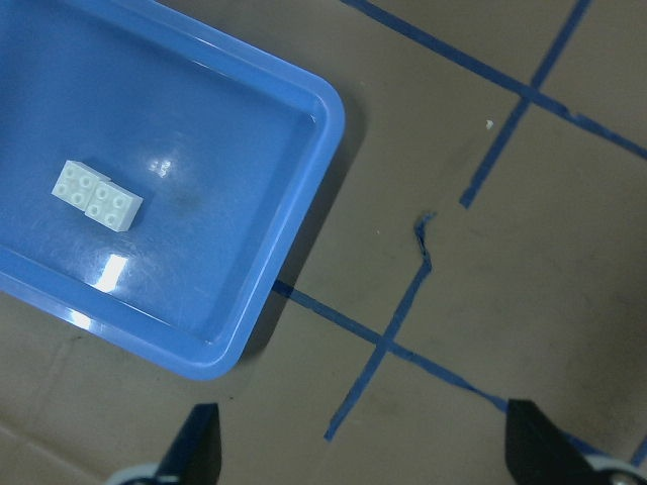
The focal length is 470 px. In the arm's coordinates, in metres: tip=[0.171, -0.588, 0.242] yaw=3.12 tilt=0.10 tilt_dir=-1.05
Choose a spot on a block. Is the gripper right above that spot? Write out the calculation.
Block: at (113, 206)
Spot straight below the gripper: (356, 303)
Error right in the image ≈ -0.198 m
Error up in the image ≈ 0.087 m
Image right, in the arm's axes = (cos(yaw), sin(yaw)) = (cos(3.12), sin(3.12)) = (-1.000, 0.022)
Image up, in the arm's axes = (-sin(yaw), cos(yaw)) = (-0.022, -1.000)
Move = error right · image right + error up · image up = -0.198 · (-1.000, 0.022) + 0.087 · (-0.022, -1.000) = (0.196, -0.091) m
New position = tip + move = (0.171, -0.588) + (0.196, -0.091) = (0.367, -0.679) m
Length of the move = √(0.196² + (-0.091)²) = 0.216 m
Lined up (within 0.02 m)? 0.216 ≥ 0.02, so no
